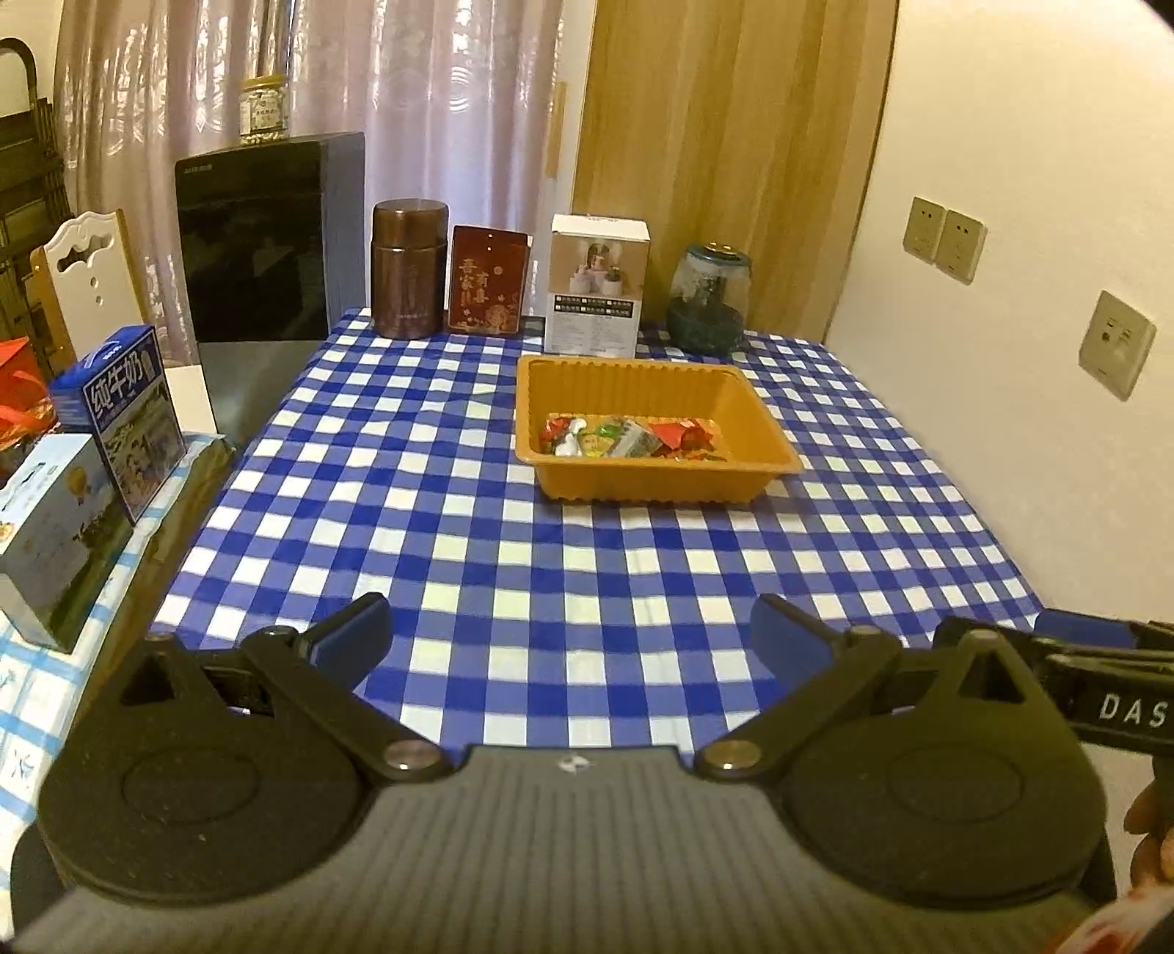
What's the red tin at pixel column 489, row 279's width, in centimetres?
10.9
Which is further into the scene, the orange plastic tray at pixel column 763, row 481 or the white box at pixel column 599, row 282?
white box
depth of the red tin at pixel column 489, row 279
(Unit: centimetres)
75.6
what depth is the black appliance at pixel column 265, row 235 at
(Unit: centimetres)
82.0
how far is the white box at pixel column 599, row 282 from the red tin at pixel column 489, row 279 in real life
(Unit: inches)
6.3
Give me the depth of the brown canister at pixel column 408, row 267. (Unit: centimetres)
71.8
